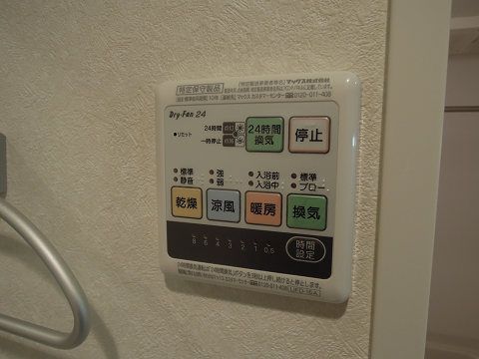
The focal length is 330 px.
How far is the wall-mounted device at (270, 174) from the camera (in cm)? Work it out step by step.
Edges: (272, 75), (272, 293)
Actual span ≈ 12.3 cm
Span in the image = 293 − 75 = 218 px
Distance from the camera = focal length × actual span / span in the image = 330 × 12.3 / 218 = 18.6 cm
